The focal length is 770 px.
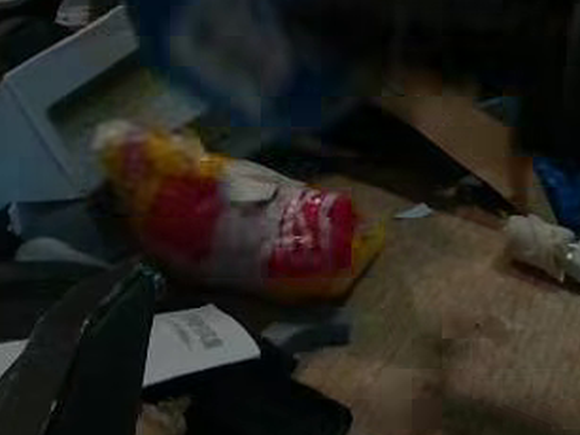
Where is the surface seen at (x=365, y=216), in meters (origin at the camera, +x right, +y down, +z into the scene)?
(0.039, -0.001, 0.393)

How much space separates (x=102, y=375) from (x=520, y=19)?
14.5 cm

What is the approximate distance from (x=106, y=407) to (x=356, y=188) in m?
0.339

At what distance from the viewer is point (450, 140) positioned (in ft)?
1.263

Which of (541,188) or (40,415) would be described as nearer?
(40,415)

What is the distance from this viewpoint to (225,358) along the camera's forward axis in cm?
21.9

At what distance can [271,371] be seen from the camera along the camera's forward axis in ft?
0.764

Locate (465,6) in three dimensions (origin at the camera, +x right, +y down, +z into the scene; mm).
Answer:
(45, -55, 195)

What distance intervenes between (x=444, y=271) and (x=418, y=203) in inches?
2.49

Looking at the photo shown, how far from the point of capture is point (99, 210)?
1.032ft

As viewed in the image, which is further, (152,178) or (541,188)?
(541,188)

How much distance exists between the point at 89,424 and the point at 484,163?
32.8cm

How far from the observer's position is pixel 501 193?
407 mm

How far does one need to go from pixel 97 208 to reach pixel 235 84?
0.092m

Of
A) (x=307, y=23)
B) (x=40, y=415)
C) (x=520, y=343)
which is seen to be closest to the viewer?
(x=40, y=415)

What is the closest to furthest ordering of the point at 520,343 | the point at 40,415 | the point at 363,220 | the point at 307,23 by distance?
1. the point at 40,415
2. the point at 307,23
3. the point at 520,343
4. the point at 363,220

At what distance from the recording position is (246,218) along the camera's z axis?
12.03 inches

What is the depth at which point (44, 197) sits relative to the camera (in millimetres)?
308

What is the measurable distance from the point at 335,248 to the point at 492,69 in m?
0.119

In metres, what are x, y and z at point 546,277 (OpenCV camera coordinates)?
(0.115, 0.026, 0.341)

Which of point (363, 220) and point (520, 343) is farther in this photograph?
point (363, 220)

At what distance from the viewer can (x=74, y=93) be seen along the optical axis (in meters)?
0.308

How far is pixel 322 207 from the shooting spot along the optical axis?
1.001 feet
